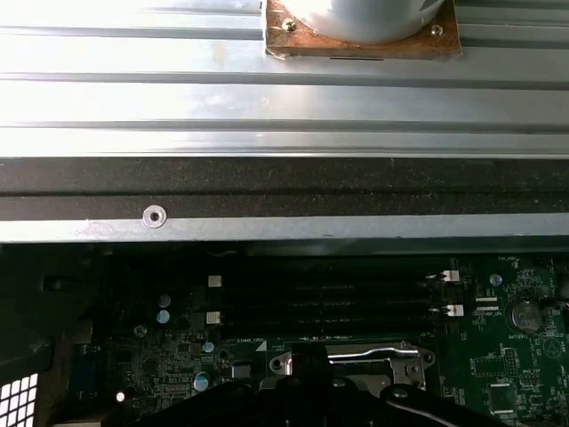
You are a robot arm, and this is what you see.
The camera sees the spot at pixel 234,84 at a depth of 269 mm.
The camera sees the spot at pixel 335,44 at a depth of 273 mm.
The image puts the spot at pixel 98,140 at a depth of 255 mm.
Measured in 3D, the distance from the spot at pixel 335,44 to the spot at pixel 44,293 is 254 mm.
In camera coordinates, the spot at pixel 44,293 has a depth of 128 mm.
